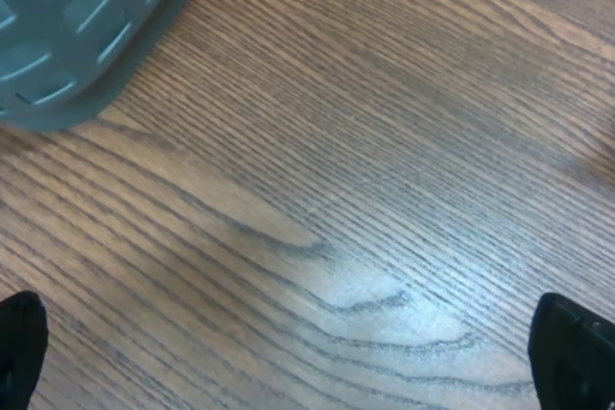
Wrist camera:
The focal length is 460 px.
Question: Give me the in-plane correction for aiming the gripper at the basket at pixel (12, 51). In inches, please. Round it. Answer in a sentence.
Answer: The offset is 3 inches left and 2 inches up.

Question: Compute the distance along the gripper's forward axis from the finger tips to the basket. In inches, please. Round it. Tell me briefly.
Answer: About 3 inches.

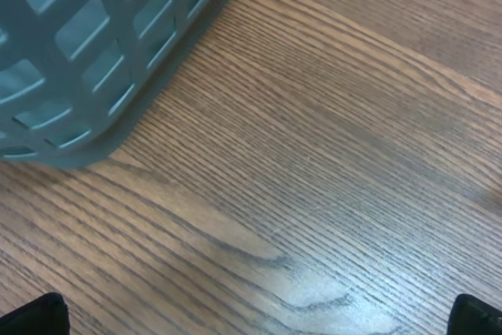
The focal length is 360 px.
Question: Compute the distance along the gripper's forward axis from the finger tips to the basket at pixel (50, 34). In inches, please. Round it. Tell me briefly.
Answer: About 2 inches.

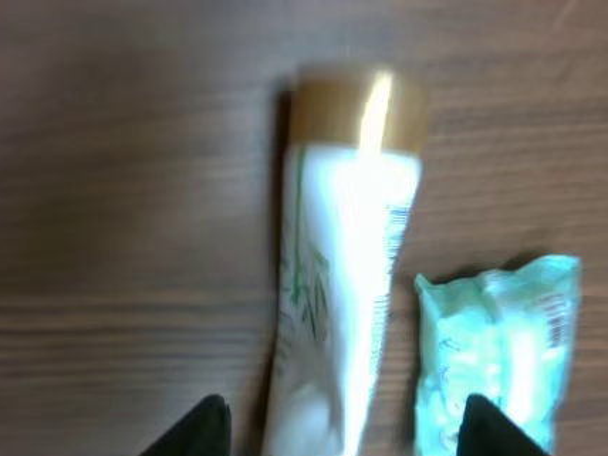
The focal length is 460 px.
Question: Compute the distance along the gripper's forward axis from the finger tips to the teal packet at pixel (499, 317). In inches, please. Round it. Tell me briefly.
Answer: About 4 inches.

